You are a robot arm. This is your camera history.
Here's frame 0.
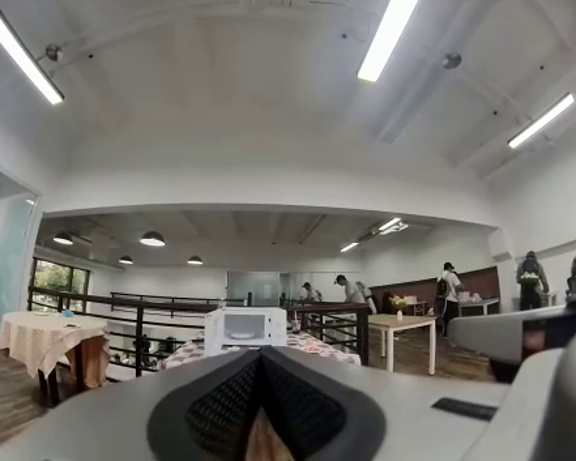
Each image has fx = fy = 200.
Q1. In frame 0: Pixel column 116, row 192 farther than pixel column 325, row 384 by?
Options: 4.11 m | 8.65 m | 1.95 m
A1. 1.95 m

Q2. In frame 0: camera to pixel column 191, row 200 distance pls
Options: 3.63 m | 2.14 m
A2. 2.14 m

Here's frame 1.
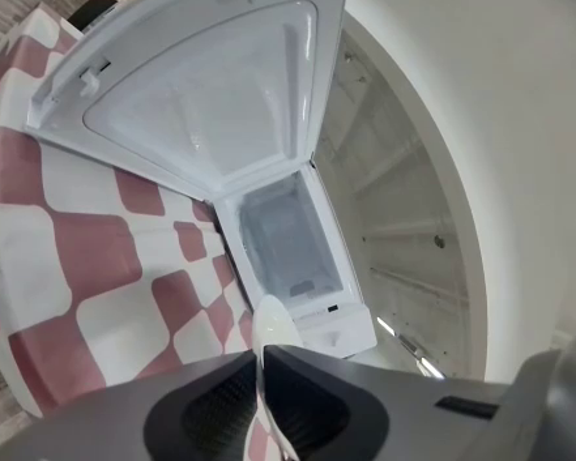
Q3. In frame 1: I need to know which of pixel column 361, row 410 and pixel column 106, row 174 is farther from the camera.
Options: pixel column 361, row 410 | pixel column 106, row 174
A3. pixel column 106, row 174

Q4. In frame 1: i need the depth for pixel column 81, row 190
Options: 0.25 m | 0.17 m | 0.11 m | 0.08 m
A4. 0.11 m

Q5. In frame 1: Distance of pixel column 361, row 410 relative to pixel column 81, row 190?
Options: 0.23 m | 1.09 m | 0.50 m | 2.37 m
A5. 0.23 m

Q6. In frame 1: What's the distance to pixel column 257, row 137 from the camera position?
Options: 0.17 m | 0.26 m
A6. 0.26 m

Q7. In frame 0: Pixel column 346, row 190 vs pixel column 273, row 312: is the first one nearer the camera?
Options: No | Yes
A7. No

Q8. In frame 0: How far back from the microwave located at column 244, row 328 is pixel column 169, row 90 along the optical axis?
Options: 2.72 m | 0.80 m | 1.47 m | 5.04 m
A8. 0.80 m

